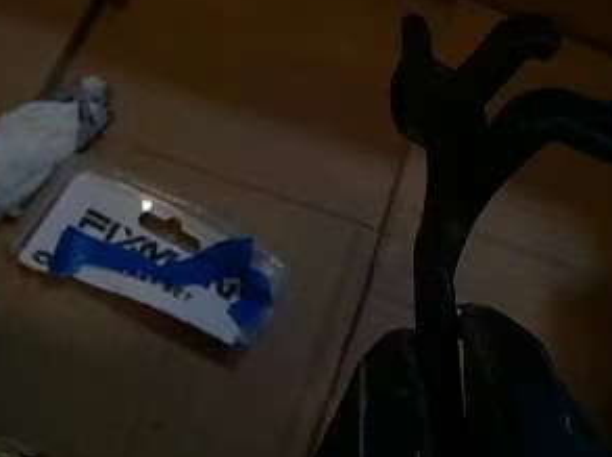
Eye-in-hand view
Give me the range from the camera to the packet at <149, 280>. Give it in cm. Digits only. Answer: 33.8
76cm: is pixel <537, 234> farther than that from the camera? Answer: no
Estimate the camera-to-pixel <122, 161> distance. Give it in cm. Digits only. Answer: 36.5
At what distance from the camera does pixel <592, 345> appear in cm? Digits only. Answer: 34.0
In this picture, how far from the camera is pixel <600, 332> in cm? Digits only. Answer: 34.2
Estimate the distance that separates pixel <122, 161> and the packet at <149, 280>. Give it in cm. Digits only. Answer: 5.7
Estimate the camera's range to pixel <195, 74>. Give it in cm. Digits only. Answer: 38.3
